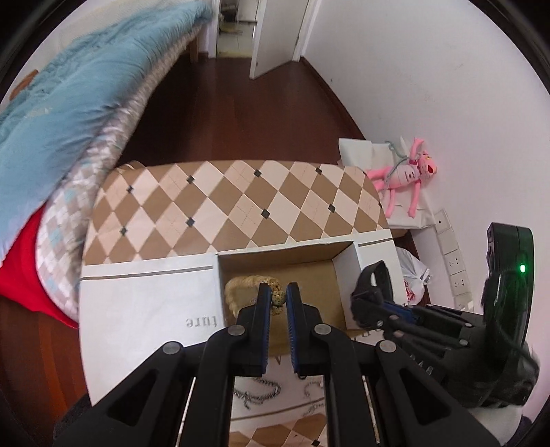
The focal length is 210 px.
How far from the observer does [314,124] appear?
119.6 cm

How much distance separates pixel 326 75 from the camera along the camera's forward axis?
1338 mm

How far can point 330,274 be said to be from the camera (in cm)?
31.6

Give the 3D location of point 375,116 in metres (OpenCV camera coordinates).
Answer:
(0.548, -0.654, 0.947)

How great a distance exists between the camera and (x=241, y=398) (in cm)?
22.0

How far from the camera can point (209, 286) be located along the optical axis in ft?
0.914

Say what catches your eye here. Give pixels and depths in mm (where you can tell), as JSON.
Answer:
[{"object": "open cardboard box", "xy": [345, 275], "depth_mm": 290}, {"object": "tan bead bracelet", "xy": [237, 285]}, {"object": "strap", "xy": [376, 278]}, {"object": "blue quilt", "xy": [69, 102]}]

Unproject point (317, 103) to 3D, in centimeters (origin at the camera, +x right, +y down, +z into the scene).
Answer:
(29.8, -96.3, 132.5)

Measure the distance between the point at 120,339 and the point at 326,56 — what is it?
201.4 cm

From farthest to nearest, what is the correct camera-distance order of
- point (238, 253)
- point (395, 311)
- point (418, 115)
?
point (418, 115), point (238, 253), point (395, 311)

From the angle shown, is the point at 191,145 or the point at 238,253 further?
the point at 191,145

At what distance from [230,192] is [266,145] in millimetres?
796

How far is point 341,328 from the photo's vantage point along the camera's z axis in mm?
283

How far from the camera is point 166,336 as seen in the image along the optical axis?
0.777 feet

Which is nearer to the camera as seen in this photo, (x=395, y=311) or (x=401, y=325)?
(x=401, y=325)

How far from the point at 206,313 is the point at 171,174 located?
248 millimetres

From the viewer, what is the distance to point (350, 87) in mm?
1091

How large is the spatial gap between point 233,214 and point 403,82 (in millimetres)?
1024
